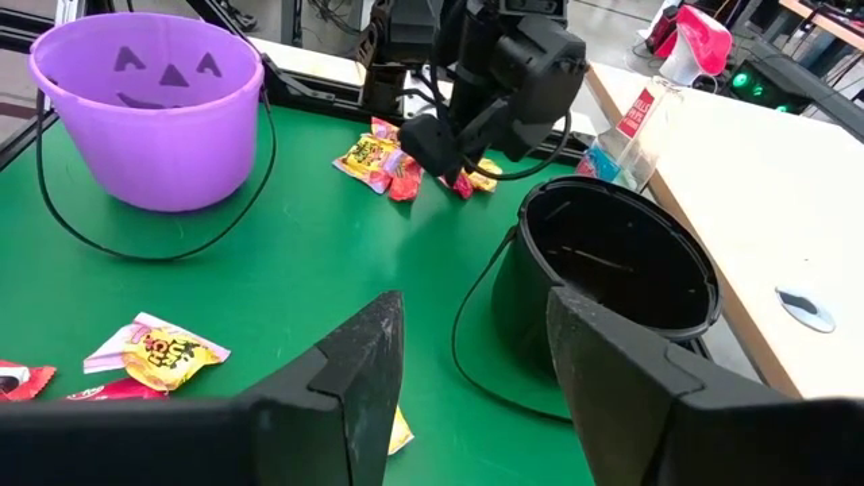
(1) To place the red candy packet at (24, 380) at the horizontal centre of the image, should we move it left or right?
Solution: right
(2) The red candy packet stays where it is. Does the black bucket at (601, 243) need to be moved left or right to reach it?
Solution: left
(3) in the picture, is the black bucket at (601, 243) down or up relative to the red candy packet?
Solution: up
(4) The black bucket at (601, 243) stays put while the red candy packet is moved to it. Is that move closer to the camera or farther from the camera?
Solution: farther
